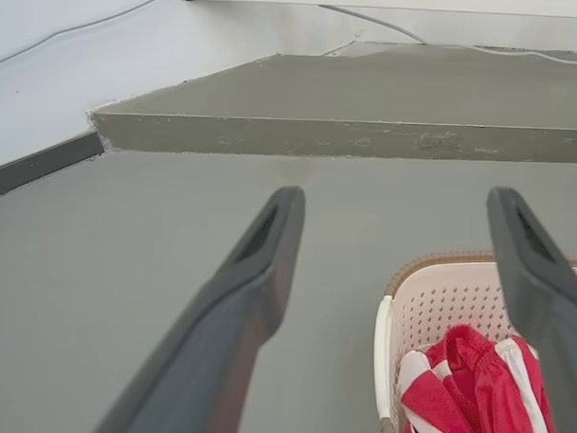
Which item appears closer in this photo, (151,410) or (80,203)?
(151,410)

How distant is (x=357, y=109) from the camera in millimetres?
787

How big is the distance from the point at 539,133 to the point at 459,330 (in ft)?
1.373

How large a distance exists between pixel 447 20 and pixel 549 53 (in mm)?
240

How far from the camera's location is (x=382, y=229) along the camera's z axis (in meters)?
0.682

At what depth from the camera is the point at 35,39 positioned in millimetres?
705

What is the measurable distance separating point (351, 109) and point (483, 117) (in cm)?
23.1

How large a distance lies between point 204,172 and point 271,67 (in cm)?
26.3

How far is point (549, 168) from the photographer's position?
0.740 m

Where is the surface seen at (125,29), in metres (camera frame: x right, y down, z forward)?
(-0.255, -0.296, 0.764)

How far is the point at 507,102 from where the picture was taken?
0.772 metres

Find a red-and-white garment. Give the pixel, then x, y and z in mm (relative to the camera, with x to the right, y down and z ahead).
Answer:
(480,409), at (170, 174, 403)

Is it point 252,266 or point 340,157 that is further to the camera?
point 340,157

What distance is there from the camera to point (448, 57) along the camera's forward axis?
2.991 feet

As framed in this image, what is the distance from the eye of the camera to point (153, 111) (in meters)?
0.812

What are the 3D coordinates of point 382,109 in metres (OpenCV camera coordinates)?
(0.161, -0.187, 0.783)

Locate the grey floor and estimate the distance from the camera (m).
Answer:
(12, 344), 0.617 m

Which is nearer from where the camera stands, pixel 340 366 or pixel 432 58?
pixel 340 366

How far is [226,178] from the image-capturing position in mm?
794
